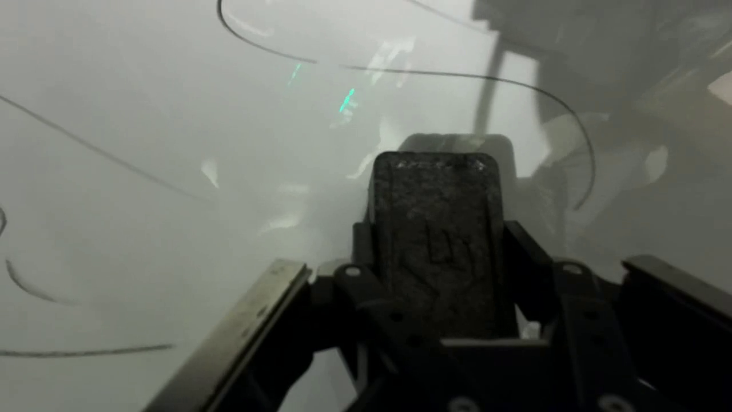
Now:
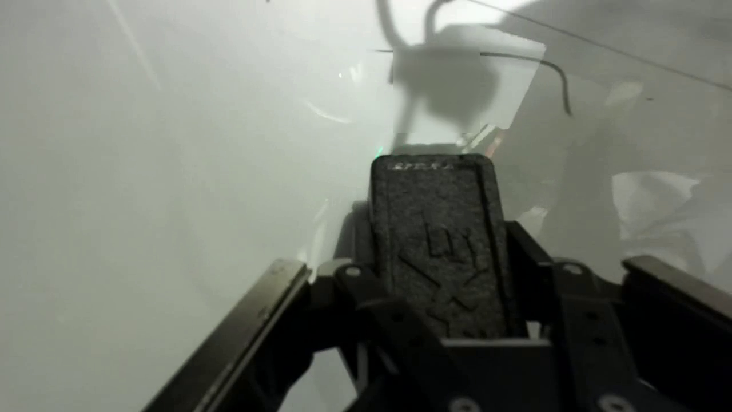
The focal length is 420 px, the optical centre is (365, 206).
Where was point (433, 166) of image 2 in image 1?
moved
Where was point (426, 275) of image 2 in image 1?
moved
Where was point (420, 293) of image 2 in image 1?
moved
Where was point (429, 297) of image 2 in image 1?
moved
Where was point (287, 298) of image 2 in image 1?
on the gripper
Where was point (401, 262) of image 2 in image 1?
moved
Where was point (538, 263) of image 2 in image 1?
on the gripper
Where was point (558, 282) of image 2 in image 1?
on the gripper
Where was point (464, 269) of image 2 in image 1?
moved
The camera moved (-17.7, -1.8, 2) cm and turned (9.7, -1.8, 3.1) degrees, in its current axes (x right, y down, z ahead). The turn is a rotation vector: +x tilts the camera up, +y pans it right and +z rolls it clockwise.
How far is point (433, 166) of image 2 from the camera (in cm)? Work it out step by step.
Same point in image 1: it moved, so can't triangulate
Depth by eye ≈ 16.0 cm
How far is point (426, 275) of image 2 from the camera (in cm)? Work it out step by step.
Same point in image 1: it moved, so can't triangulate
Depth by eye ≈ 13.7 cm
